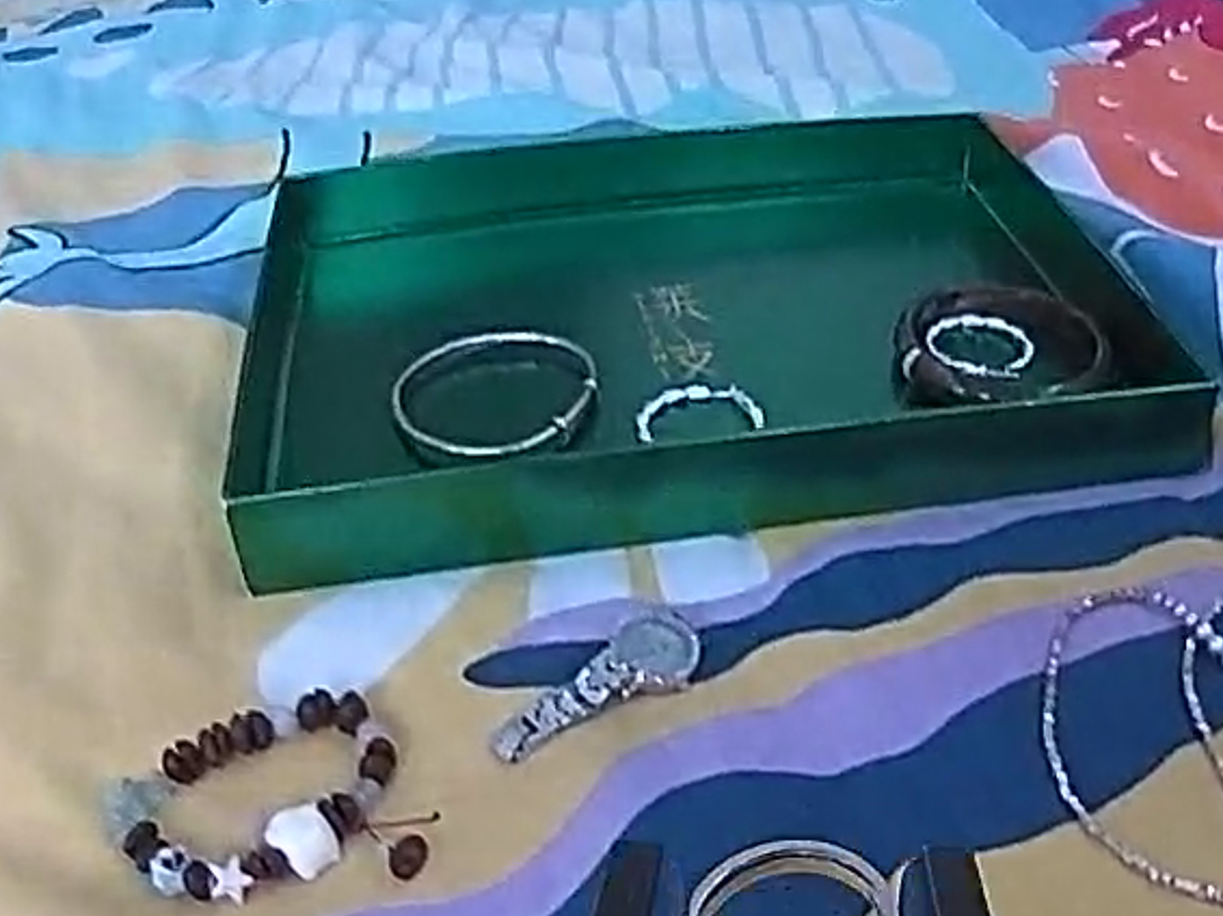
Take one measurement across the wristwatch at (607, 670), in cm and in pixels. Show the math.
Physical span ≈ 5.1 cm
Endpoints: (518, 711), (693, 632)
Span in the image = √((693 - 518)² + (711 - 632)²) = 192 px
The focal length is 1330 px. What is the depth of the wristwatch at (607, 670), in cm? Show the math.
Depth = focal length · physical span / span in the image = 1330 · 5.1 / 192 = 35.3 cm
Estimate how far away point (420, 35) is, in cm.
72.5
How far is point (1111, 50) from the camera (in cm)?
67.8
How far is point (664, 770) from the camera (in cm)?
31.5
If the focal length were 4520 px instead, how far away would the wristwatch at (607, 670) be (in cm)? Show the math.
Depth = focal length · physical span / span in the image = 4520 · 5.1 / 192 = 120.1 cm
